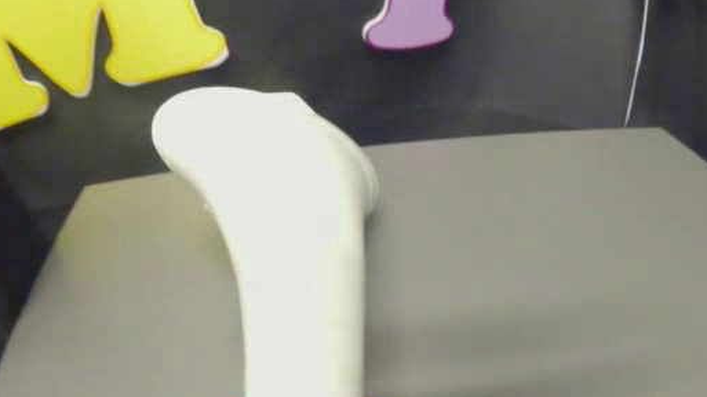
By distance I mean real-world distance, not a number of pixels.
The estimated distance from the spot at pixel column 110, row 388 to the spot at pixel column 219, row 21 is 0.51 m.
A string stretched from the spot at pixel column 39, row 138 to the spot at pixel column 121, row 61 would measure 0.18 m.
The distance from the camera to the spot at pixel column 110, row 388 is 0.17 m.
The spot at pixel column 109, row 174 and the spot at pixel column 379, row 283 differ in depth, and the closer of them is the spot at pixel column 379, row 283.
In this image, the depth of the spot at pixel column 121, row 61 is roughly 0.50 m.
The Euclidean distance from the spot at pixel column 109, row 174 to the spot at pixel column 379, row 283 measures 0.53 m.
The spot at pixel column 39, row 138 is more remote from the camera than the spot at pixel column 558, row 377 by 0.35 m.
